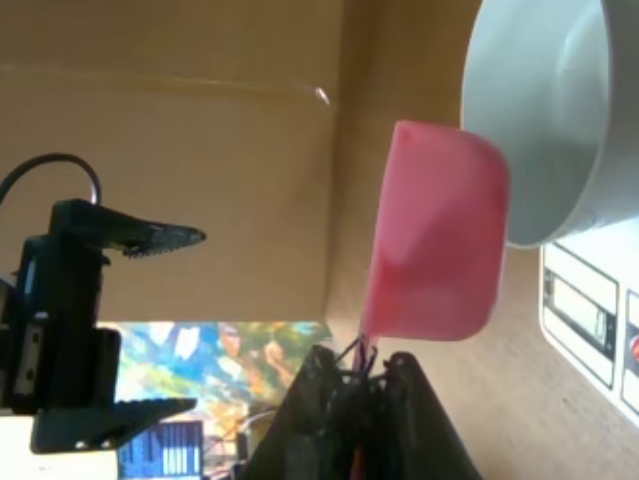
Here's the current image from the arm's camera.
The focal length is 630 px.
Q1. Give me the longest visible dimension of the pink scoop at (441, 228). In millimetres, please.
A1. 37 mm

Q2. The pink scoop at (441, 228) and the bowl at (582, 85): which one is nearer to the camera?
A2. The pink scoop

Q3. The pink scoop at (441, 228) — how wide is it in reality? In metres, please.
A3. 0.022 m

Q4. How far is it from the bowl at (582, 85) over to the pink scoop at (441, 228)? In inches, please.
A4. 7.9 in

